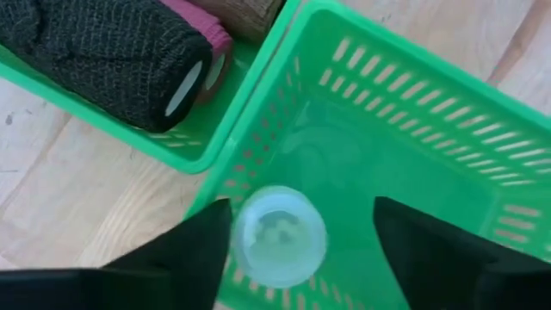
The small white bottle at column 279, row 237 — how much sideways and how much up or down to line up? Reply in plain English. Approximately 0.9cm to the left and 0.4cm down.
